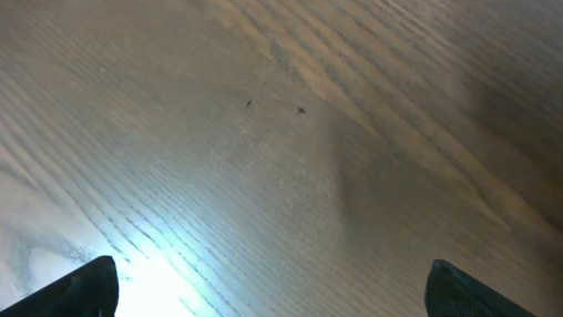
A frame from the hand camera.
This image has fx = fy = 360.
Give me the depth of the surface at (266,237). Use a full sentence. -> In camera coordinates, the surface at (266,237) has a depth of 25.0 cm.
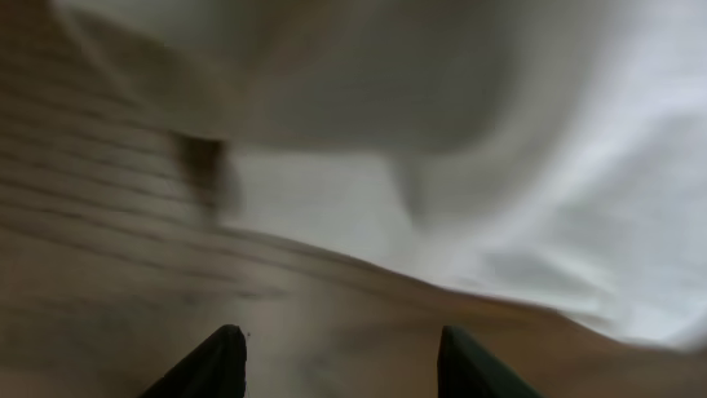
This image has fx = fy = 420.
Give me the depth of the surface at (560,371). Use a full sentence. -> In camera coordinates, the surface at (560,371) has a depth of 19.8 cm.
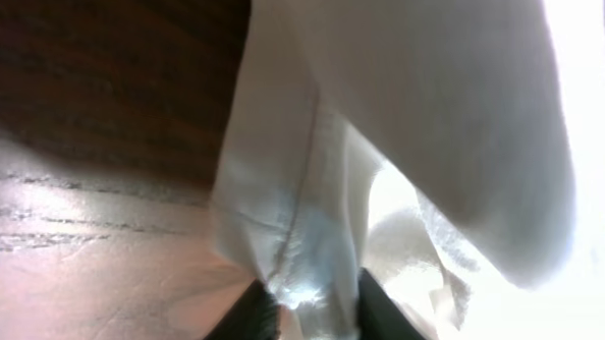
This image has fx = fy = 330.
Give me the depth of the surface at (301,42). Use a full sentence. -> In camera coordinates, the surface at (301,42) has a depth of 7.4 cm.
